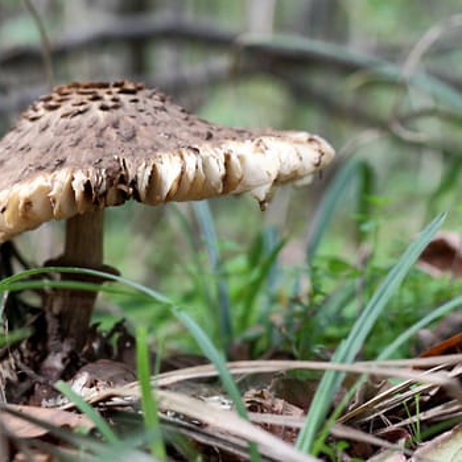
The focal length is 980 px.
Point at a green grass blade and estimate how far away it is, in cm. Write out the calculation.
Position in the image: (359, 335)
Endpoints: (296, 444), (441, 214)
Size in pixels = √((441 - 296)² + (444 - 214)²) = 272 px
True size ≈ 6.5 cm
Distance from the camera = focal length × true size / size in pixels = 980 × 6.5 / 272 = 23.4 cm
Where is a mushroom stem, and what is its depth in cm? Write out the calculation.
Position in the image: (73, 300)
Endpoints: (61, 353), (91, 211)
Size in pixels = √((91 - 61)² + (353 - 211)²) = 145 px
True size ≈ 4.6 cm
Distance from the camera = focal length × true size / size in pixels = 980 × 4.6 / 145 = 31.1 cm
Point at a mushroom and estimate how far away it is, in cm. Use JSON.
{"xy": [98, 176], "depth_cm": 25.4}
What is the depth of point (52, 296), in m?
0.313
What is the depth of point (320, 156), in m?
0.282
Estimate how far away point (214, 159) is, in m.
0.260
